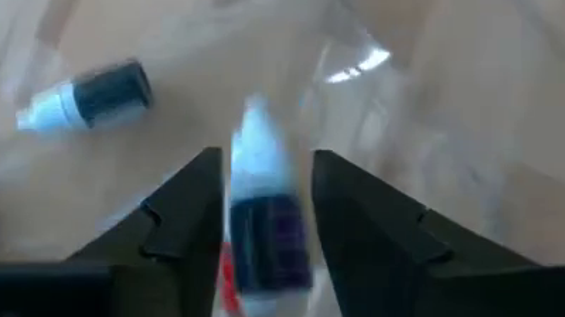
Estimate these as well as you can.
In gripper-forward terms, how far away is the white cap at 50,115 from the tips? 53 mm
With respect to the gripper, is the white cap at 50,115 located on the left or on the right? left
